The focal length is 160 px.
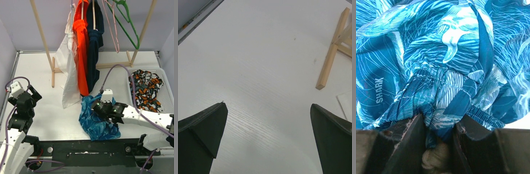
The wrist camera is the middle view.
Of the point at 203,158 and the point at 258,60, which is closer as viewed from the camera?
the point at 203,158

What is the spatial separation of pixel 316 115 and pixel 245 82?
0.220 meters

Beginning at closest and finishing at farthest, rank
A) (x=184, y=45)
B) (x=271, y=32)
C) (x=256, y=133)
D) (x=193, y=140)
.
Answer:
(x=193, y=140) < (x=256, y=133) < (x=184, y=45) < (x=271, y=32)

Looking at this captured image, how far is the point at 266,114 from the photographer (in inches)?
12.33

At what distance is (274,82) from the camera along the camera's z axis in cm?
34.0

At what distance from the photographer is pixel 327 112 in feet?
0.366

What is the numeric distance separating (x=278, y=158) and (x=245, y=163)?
0.205ft

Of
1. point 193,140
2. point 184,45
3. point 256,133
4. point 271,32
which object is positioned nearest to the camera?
point 193,140

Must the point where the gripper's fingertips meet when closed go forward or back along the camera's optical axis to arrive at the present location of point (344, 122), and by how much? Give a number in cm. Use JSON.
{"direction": "back", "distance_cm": 5.6}

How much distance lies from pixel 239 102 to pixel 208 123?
20.0 cm

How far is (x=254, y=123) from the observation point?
0.992ft

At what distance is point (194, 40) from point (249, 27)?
0.126 metres

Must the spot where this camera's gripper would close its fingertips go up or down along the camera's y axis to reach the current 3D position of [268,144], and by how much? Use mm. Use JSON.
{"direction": "down", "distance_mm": 89}

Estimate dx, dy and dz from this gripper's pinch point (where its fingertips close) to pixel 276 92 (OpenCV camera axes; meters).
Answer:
(0.022, -0.006, 0.184)

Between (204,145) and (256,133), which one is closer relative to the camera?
(204,145)

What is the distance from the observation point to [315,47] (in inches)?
15.57

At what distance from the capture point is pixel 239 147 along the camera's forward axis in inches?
11.15

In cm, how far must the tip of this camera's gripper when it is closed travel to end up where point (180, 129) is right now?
8.1

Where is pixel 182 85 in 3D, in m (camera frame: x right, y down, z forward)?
(-0.154, -0.004, 0.300)

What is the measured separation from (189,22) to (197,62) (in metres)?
0.113

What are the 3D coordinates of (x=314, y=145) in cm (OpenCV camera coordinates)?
(10.0, 11.8, 31.2)

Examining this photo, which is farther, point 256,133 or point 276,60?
point 276,60

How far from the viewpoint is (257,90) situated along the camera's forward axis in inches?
12.85

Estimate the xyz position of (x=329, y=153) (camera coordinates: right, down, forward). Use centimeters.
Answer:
(4.0, 4.1, 9.4)

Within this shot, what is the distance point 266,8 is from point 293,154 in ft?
1.164

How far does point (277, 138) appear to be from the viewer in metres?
0.302

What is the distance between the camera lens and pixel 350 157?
68 millimetres
